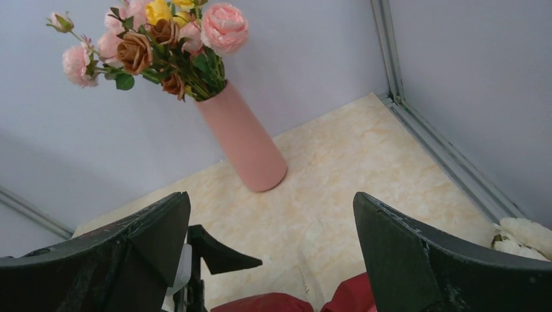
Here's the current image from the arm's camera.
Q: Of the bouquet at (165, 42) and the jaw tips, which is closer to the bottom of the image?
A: the jaw tips
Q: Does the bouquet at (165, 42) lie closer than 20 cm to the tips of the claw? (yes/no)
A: no
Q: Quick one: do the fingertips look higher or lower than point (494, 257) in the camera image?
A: higher
